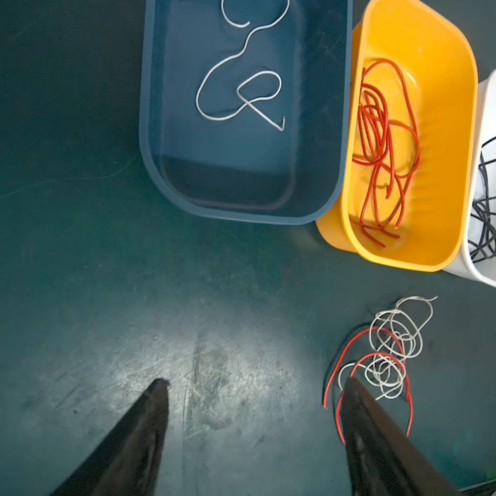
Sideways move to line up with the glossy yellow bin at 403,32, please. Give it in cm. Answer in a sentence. It comes to 16.0 centimetres to the right.
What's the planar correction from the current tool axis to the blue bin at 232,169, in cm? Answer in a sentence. It's 2.1 centimetres to the left and 2.5 centimetres up.
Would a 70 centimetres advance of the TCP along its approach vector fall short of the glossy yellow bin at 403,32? no
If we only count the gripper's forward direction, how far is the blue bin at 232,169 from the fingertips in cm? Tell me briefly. Roughly 20.1 centimetres ahead of the tips.
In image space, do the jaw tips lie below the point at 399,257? Yes.
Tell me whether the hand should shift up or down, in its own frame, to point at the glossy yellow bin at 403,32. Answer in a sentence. It's up.
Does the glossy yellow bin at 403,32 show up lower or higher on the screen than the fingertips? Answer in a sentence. In the photo, the glossy yellow bin at 403,32 appears higher than the fingertips.
